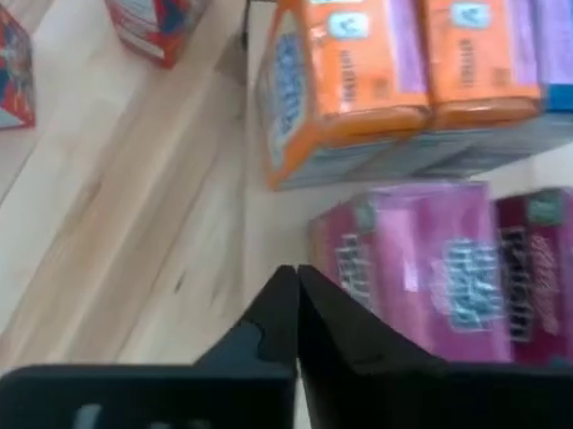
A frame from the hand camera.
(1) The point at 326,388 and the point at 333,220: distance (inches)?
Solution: 5.1 inches
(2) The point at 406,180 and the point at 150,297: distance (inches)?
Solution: 7.5 inches
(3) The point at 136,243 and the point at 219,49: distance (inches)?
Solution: 6.3 inches
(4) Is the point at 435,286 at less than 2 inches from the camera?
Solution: No
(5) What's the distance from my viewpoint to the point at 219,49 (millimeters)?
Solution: 305 millimeters
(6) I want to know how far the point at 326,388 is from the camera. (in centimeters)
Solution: 7.4 centimeters
